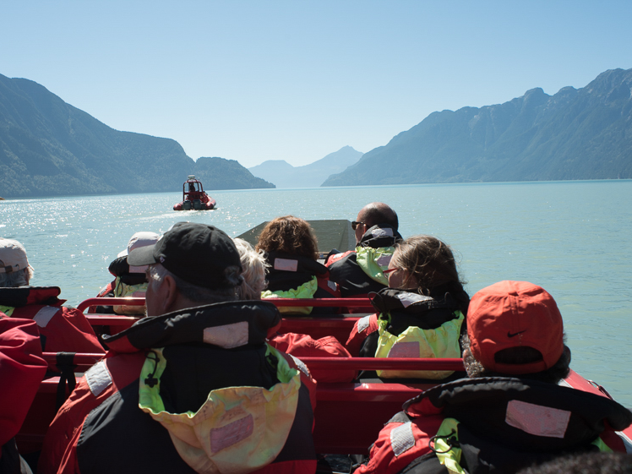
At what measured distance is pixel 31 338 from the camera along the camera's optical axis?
160 cm

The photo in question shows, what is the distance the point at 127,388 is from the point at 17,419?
0.41 meters

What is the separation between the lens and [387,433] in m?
1.61

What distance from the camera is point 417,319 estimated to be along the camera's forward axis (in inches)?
96.4

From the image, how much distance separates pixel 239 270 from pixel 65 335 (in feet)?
4.66

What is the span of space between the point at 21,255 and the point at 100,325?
1.22 m

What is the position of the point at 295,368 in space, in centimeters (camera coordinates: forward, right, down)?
(151, -6, 40)

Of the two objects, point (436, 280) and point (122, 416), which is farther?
point (436, 280)

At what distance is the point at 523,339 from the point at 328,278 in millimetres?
2884

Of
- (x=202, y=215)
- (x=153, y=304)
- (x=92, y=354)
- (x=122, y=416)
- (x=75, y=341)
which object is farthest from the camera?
(x=202, y=215)

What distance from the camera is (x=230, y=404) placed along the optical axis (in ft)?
4.15

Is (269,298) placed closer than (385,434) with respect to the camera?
No

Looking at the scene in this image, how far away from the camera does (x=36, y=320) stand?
236 cm

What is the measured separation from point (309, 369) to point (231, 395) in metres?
0.96

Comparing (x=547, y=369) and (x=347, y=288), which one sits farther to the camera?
(x=347, y=288)

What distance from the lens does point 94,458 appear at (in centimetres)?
128

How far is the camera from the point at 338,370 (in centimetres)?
224

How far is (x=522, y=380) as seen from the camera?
4.35 feet

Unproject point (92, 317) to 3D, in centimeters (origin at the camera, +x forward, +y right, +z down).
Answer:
(334, -155, 56)

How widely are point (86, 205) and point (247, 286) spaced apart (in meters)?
68.9

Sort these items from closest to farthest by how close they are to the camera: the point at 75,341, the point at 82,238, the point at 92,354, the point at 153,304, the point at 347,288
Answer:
the point at 153,304 < the point at 92,354 < the point at 75,341 < the point at 347,288 < the point at 82,238

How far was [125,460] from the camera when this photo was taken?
4.19 ft

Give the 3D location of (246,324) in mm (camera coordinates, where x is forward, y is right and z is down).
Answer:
(1347, -191, 239)
